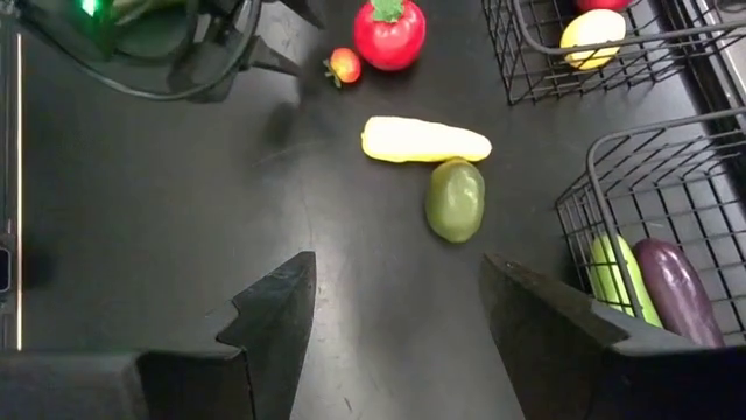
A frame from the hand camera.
side shift to align with the green avocado at (455, 200): right by 6.1 cm
left or right from the jaws to the eggplant at (674, 286): right
Vertical direction from the gripper's centerline to the eggplant at (674, 286) in wrist view: down
the eggplant at (674, 286) offset from the fingertips along pointing direction: 16.6 cm
